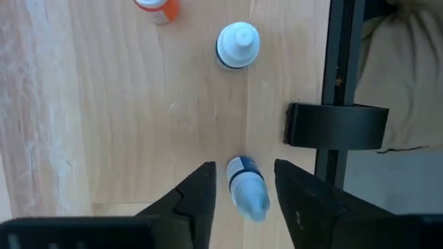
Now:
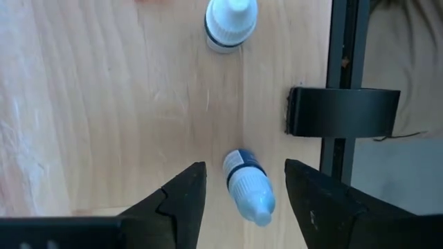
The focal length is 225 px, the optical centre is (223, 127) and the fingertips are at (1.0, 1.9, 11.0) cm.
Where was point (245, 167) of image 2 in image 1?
[245, 172]
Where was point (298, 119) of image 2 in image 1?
[295, 131]
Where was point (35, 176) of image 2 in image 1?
[63, 172]
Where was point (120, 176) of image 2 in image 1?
[135, 174]
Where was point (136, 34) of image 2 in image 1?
[156, 52]
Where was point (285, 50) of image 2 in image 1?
[285, 70]
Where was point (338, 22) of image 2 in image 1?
[333, 47]
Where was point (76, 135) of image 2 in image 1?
[100, 137]
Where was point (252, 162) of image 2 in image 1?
[251, 168]
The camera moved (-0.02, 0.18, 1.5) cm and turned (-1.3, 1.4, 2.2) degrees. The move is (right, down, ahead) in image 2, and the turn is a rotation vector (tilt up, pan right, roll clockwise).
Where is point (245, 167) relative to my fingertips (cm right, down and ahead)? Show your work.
Same point in image 1: (245, 172)
Lens distortion: small
Without the rotation = (245, 172) rotated by (1.3, -1.4, -2.2) degrees = (241, 166)
Parallax in x = 241 - 245 = -4 px, too small to triangulate
Depth by eye ≈ 9.5 cm
Right of the camera = (x - centre x) · depth / focal length = (245 - 223) · 9.5 / 225 = 0.9 cm
Down from the camera = (y - centre y) · depth / focal length = (167 - 127) · 9.5 / 225 = 1.7 cm
From the fingertips = (right, down, depth) - fingertips = (0.9, 1.7, 9.5) - (1.0, 1.9, 11.0) = (-0.1, -0.2, -1.5) cm
Would the fingertips close on that exact spot? yes
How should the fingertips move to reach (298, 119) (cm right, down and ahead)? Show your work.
Same point in image 1: (295, 131)
Lens distortion: small
Without the rotation = (295, 131) rotated by (1.3, -1.4, -2.2) degrees = (289, 123)
Parallax in x = 289 - 298 = -9 px, too small to triangulate
Depth by eye ≈ 11.1 cm
Right of the camera = (x - centre x) · depth / focal length = (298 - 223) · 11.1 / 225 = 3.7 cm
Down from the camera = (y - centre y) · depth / focal length = (119 - 127) · 11.1 / 225 = -0.4 cm
From the fingertips = (right, down, depth) - fingertips = (3.7, -0.4, 11.1) - (1.0, 1.9, 11.0) = (2.7, -2.3, 0.1) cm
Would the fingertips close on that exact spot? no
